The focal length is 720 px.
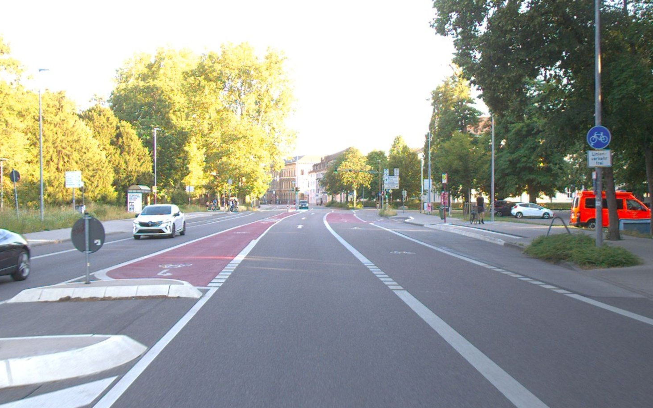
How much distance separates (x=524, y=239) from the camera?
28.0 m

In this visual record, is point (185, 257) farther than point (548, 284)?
Yes

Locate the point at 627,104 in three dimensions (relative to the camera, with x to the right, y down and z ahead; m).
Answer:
(10.15, -3.21, 24.23)

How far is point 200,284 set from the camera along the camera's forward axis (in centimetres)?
1328

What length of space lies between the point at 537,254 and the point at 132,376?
57.9 feet

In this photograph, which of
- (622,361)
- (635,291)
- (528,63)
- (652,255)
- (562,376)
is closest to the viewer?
(562,376)

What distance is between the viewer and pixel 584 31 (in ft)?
82.7

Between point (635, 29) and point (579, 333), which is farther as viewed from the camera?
point (635, 29)

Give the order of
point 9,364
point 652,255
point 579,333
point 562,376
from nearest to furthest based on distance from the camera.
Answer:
point 9,364 < point 562,376 < point 579,333 < point 652,255

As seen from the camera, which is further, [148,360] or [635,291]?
[635,291]

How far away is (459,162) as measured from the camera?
53208mm

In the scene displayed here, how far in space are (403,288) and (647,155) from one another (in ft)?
67.1

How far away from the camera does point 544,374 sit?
6.71 meters

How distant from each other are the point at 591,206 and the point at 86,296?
34287 millimetres

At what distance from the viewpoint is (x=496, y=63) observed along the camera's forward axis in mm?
27525

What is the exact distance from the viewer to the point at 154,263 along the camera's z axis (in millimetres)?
18598

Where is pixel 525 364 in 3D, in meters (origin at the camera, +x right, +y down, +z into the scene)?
(1.92, 1.47, 6.93)

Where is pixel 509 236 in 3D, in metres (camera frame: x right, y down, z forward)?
(7.46, 1.26, 29.38)

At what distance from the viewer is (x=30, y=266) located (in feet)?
49.3

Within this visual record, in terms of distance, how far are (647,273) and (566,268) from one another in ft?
7.79

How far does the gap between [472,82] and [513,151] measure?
4774cm

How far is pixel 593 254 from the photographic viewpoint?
1800 centimetres

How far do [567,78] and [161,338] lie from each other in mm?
27272
